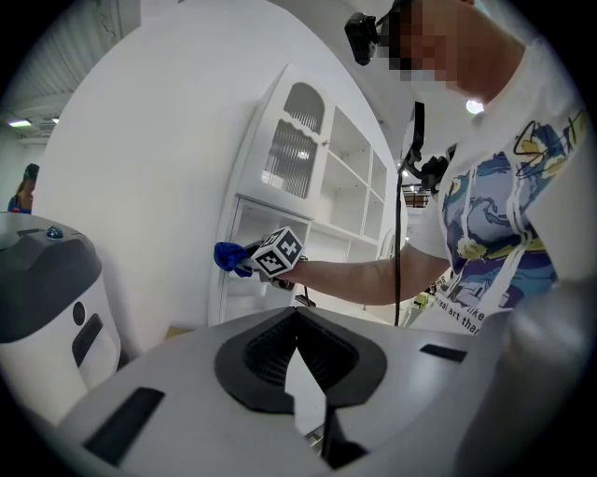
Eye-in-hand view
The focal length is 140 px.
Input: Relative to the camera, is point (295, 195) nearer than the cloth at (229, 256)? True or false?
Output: false
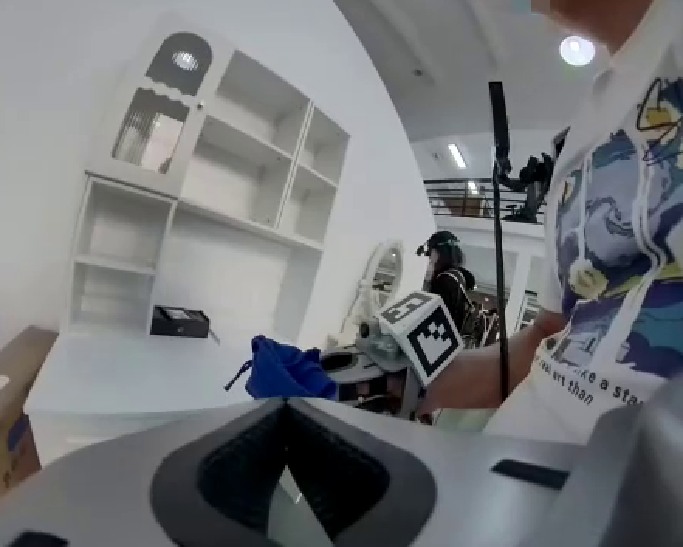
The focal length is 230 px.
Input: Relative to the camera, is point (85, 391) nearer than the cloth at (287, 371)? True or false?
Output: false
